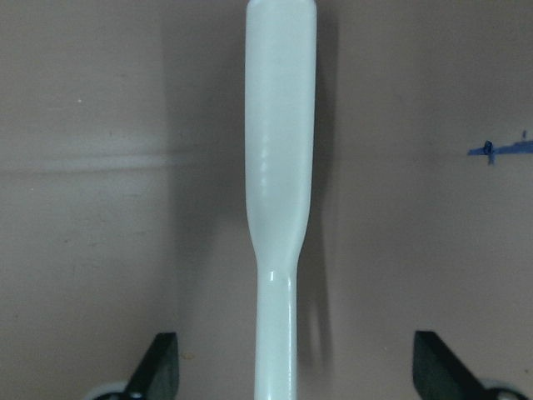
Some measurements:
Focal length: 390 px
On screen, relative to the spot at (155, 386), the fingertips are higher.
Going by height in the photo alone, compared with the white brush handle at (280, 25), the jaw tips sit lower.
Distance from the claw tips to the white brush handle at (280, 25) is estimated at 153 millimeters.
